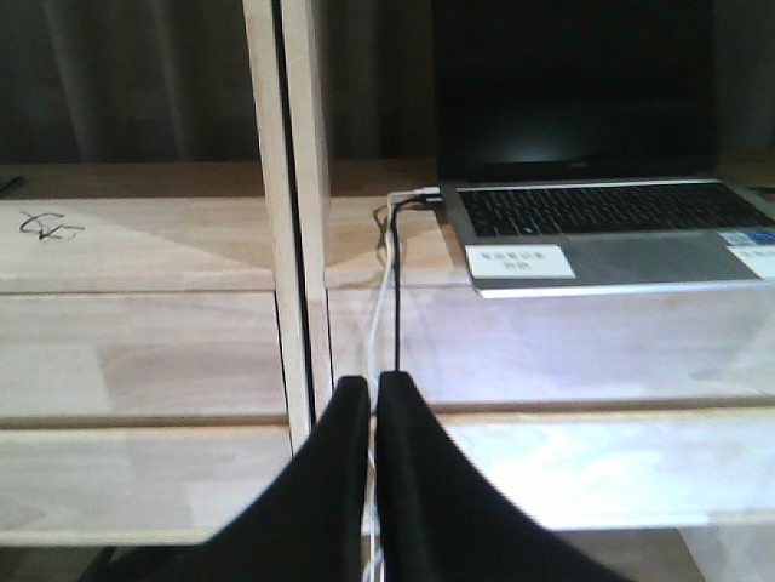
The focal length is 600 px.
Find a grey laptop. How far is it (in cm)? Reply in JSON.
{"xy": [577, 109], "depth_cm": 64.8}
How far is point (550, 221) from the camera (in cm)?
55.7
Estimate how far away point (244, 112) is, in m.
0.836
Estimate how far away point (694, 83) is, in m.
0.653
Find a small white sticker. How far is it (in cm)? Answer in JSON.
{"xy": [491, 261], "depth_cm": 49.3}
